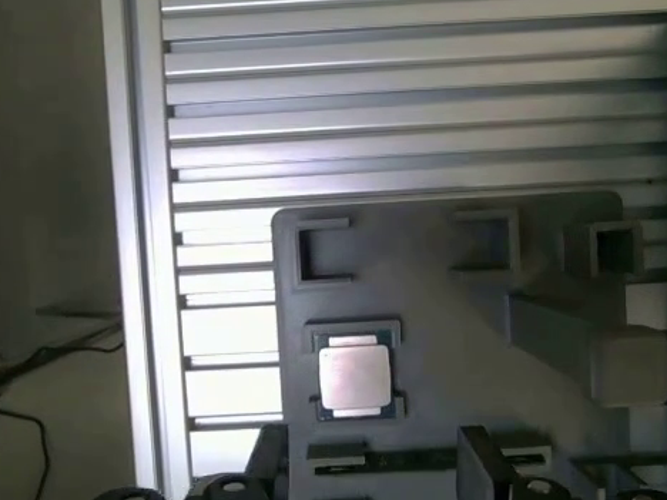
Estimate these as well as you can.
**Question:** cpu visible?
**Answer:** yep

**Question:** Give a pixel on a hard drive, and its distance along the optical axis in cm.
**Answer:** This photo doesn't show any hard drive.

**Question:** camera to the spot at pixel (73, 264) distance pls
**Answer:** 116.7 centimeters

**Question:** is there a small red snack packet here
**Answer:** nope

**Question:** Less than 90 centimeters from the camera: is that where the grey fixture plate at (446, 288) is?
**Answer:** yep

